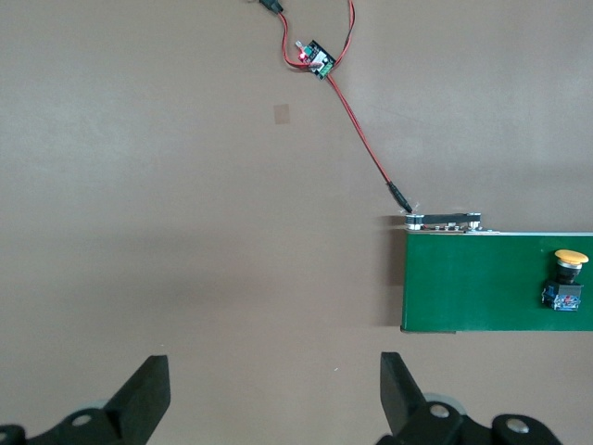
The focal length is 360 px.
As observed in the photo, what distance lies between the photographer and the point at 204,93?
21.79 inches

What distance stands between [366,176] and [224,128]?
0.236m

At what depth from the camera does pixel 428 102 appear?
554 mm

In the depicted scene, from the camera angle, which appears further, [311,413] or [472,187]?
[311,413]

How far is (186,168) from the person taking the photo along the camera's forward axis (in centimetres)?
57.2

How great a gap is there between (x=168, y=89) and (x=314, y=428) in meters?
0.626

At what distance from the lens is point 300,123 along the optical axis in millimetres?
561

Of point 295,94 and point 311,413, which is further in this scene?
point 311,413

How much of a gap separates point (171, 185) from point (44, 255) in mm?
248

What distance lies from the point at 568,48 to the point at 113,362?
0.894 meters

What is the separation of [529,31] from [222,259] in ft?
1.937

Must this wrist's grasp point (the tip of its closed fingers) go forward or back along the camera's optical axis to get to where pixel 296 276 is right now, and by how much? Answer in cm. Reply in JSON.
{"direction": "forward", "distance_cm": 43.4}

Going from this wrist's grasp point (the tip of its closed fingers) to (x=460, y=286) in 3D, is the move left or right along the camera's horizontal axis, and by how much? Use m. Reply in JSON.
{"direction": "right", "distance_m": 0.248}

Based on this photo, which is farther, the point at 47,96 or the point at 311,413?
the point at 311,413

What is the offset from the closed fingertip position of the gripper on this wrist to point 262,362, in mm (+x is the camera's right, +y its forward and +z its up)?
(-53, 456, -172)

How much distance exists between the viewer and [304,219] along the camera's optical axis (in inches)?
22.99

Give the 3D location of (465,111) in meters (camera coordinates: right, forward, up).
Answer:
(0.259, 0.556, 0.179)

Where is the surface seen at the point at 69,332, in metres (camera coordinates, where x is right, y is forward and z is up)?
(-0.395, 0.613, -0.182)

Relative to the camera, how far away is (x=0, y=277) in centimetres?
59.8

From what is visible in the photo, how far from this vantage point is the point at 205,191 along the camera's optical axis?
57.7 centimetres

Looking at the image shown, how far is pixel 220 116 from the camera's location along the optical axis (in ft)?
1.834

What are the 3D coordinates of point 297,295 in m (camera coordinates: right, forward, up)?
(-0.003, 0.603, -0.115)

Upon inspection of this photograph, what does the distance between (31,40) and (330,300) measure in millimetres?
617

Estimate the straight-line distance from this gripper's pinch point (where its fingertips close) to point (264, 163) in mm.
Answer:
440

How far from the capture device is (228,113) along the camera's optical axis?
0.558 m
